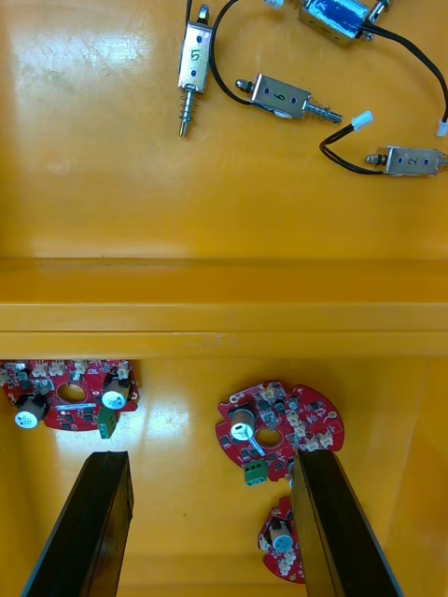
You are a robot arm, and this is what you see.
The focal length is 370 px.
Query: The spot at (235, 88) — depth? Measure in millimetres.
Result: 200 millimetres.
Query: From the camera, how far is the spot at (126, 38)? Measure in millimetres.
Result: 191 millimetres.
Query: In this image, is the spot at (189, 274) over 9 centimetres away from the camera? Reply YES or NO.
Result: YES.
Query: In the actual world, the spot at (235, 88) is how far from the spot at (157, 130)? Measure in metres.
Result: 0.049 metres.
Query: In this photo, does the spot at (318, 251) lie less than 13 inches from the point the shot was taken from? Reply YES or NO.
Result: YES.
